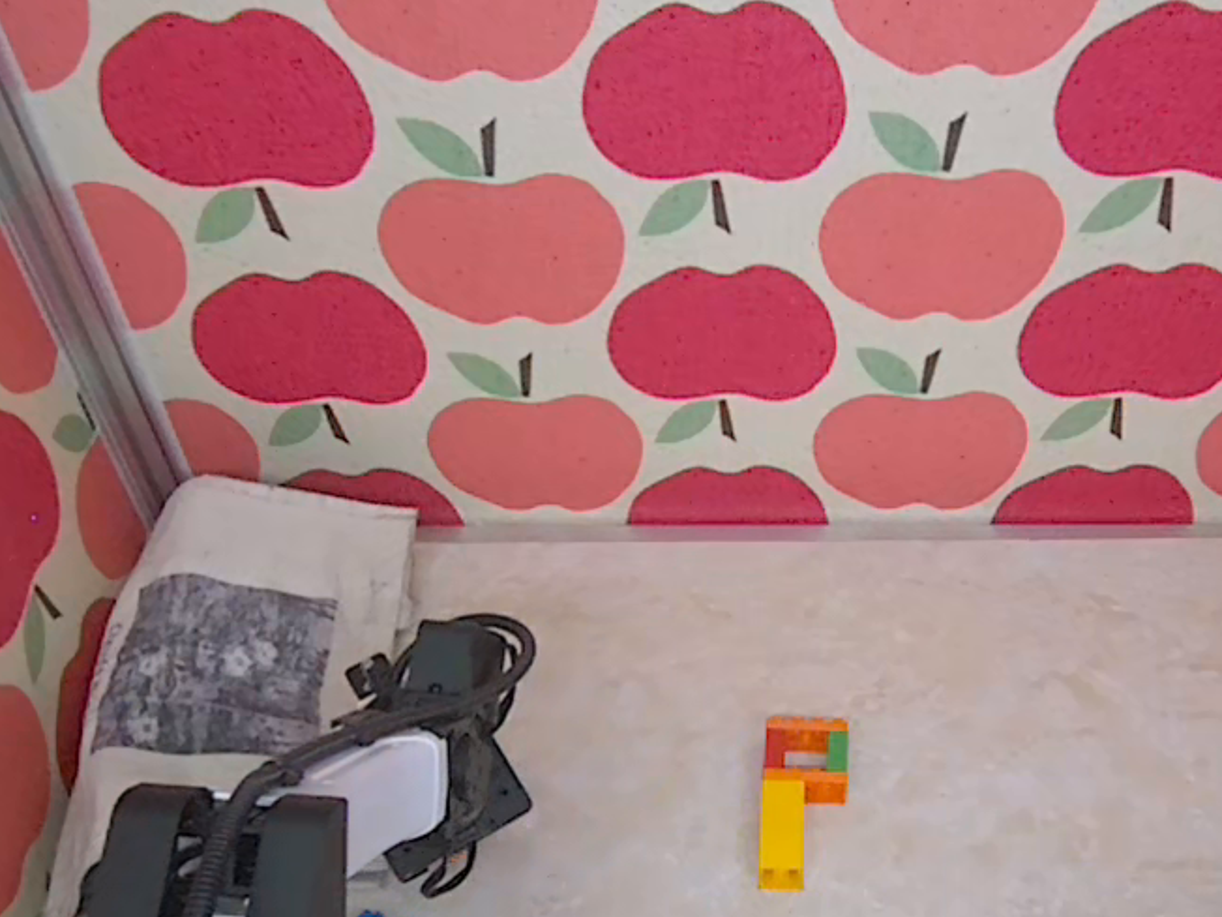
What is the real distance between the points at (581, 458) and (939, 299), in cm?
34.5
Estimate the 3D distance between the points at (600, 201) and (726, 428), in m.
0.233
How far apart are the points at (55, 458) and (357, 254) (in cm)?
28.9
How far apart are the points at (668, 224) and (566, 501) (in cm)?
30.5
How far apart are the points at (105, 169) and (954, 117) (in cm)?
62.4
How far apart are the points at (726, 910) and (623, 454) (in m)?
0.444
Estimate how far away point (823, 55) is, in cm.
96.6
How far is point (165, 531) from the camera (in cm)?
115.0
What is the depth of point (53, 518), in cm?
108.2
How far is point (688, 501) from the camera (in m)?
1.269
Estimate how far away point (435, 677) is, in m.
0.849
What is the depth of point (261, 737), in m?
1.028
